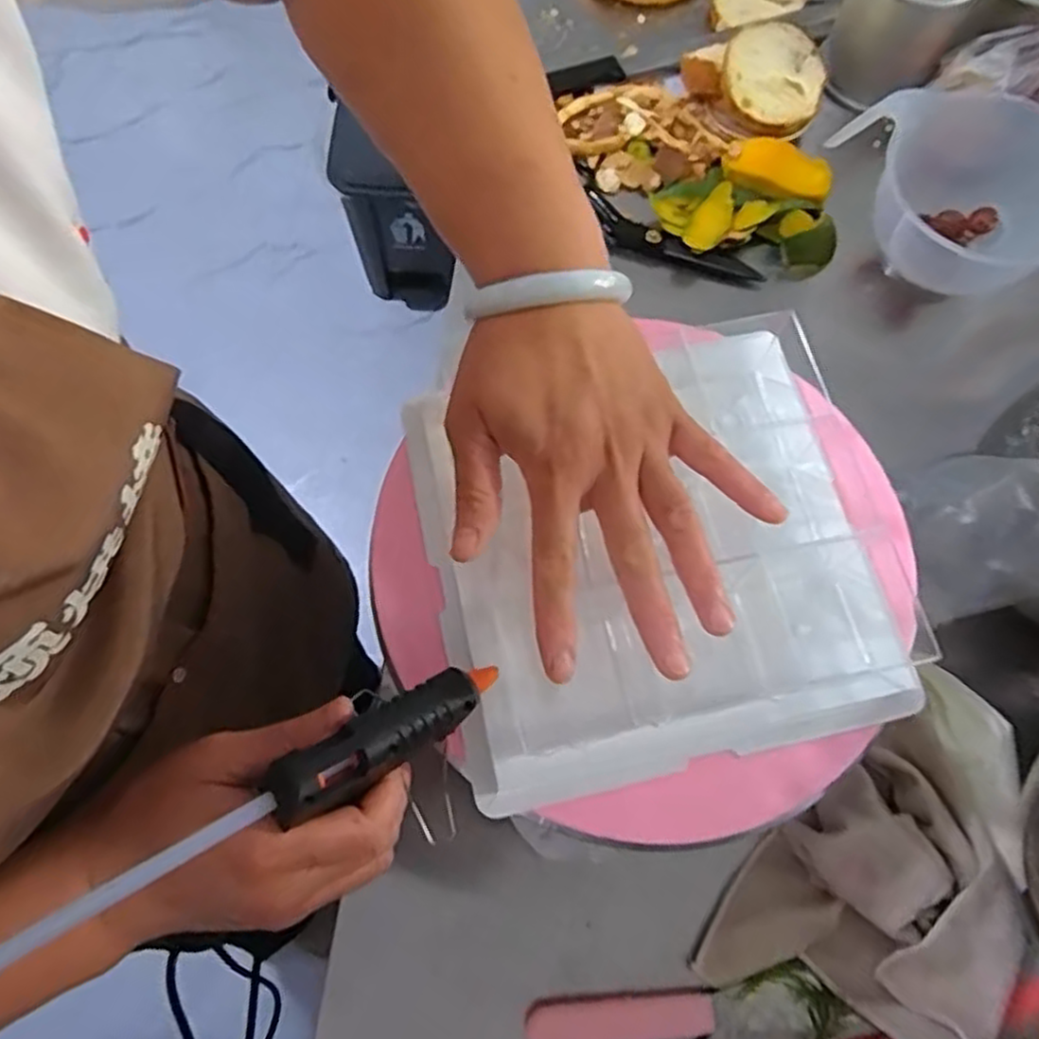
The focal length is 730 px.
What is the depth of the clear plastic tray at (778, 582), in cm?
38.8
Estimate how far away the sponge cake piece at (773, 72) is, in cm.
63.9
